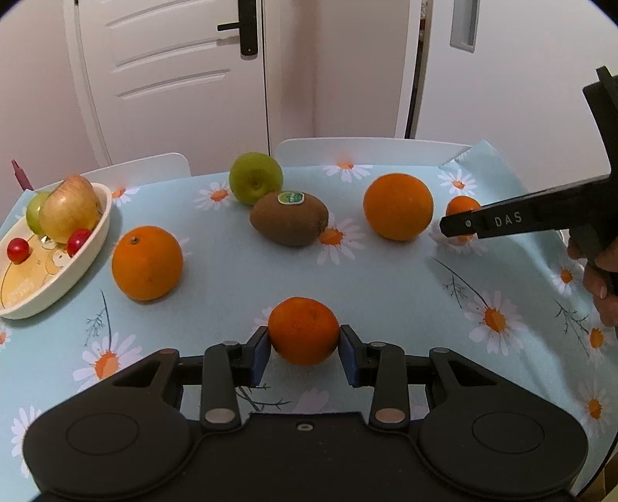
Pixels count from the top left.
To slide the dish at (99, 232) to the nearest side edge of the photo, which way should it move, left or right?
left
Compared with the spot now at the image centre, does the dish at (99, 232) slip out of the picture later or earlier when the camera turns right?
earlier
